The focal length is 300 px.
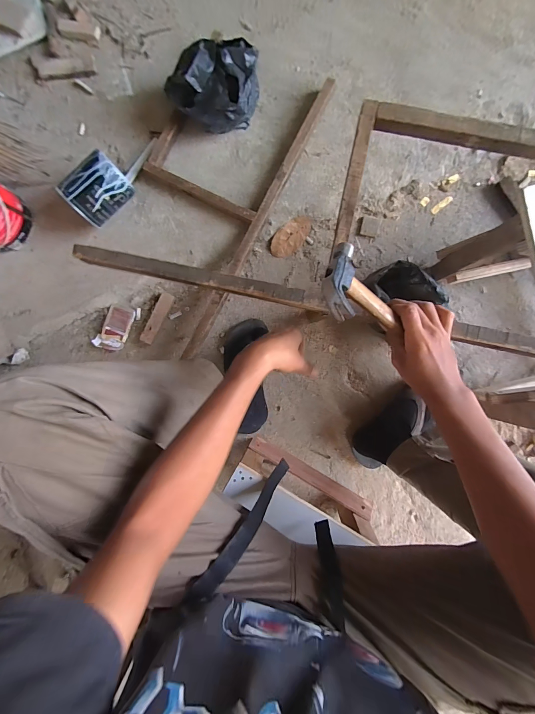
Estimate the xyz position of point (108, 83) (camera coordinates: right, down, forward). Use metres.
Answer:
(-0.393, -0.679, 0.751)

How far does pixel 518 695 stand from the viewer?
304mm

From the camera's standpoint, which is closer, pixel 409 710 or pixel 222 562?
pixel 409 710

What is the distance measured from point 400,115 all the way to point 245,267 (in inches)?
16.47

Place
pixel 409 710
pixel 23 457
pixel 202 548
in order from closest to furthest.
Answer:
1. pixel 409 710
2. pixel 23 457
3. pixel 202 548

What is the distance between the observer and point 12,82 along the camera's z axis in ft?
2.530

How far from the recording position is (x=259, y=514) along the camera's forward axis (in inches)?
17.51

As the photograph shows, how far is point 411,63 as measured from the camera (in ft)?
2.318

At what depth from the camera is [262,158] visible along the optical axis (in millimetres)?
726

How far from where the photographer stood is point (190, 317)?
0.765 metres

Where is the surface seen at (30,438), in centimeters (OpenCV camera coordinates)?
(-24.0, 8.2, 30.7)

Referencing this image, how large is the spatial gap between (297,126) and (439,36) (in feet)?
1.269

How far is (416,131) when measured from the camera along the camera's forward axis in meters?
0.445

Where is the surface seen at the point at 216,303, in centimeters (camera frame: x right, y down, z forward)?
(-11.8, -12.3, 69.8)

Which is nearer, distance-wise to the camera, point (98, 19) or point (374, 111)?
point (374, 111)

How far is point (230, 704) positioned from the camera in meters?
0.205

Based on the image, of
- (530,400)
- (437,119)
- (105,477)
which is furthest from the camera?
(530,400)

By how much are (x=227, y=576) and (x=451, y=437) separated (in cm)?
31.9

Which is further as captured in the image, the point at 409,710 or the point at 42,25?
the point at 42,25

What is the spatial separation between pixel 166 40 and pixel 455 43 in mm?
692

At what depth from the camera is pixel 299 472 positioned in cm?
62.7

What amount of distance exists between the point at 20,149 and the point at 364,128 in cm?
78.3

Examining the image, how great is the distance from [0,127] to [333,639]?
3.585ft
